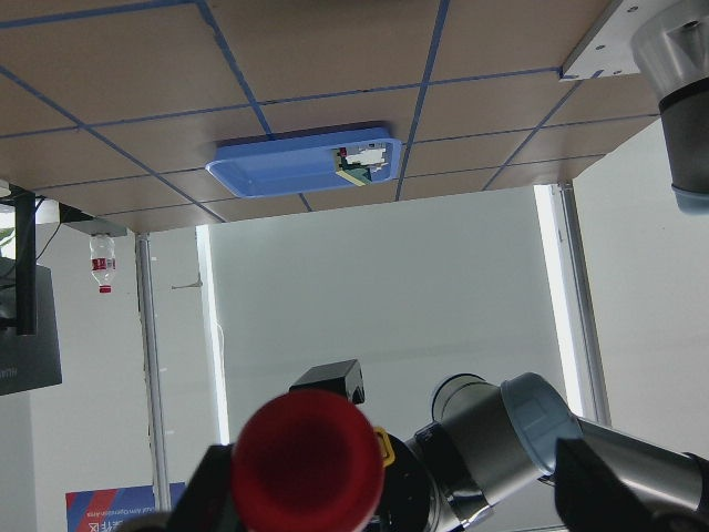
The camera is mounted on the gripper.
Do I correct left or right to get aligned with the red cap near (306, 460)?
Left.

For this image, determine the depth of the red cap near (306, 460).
~0.130 m.

